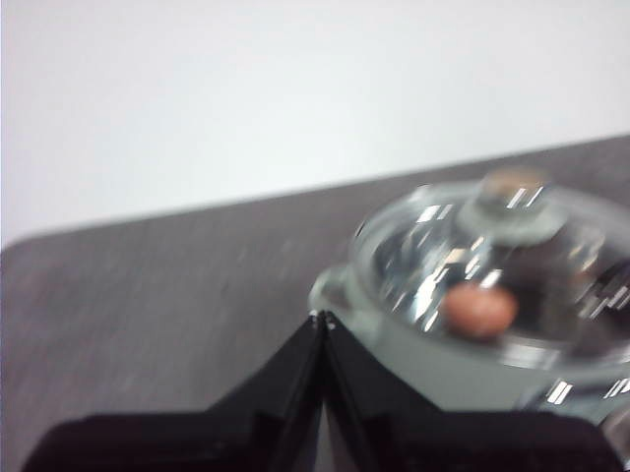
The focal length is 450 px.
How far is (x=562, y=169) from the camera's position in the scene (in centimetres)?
78.6

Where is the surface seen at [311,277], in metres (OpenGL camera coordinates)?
(-0.014, -0.053, -0.567)

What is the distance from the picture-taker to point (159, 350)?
1.564ft

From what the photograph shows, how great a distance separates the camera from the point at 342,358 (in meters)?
0.099

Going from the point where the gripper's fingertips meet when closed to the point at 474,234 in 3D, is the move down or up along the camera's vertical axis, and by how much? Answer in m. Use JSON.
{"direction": "up", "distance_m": 0.028}

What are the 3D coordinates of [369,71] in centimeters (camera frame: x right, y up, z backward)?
(8.0, 28.1, -75.9)

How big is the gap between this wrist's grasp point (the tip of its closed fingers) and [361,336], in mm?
181

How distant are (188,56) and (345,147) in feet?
0.978

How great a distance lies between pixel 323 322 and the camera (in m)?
0.123

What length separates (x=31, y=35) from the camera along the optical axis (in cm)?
62.3

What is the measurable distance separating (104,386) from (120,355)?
4.2cm

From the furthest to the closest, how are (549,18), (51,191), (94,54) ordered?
(549,18) > (51,191) > (94,54)

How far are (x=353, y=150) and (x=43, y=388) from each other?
0.590m

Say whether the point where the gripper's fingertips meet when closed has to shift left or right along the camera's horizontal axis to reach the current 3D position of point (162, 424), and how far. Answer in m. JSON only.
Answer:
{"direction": "left", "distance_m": 0.020}

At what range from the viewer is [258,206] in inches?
29.97

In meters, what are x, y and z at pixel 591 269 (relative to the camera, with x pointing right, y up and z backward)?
(0.227, -0.028, -0.380)

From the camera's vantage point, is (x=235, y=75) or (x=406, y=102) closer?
(x=235, y=75)

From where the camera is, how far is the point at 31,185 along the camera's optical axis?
70.6 centimetres

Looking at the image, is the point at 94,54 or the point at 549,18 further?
the point at 549,18

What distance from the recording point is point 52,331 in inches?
20.50

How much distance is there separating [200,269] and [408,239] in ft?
1.033

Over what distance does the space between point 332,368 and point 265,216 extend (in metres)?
0.637

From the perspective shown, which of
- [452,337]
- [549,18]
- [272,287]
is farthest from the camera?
[549,18]

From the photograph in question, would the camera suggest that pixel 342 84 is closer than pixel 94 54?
No

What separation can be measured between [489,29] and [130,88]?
60.3cm

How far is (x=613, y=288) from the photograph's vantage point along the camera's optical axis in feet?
1.192

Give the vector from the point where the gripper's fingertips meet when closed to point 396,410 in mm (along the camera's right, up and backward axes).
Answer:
(13, -3, 55)
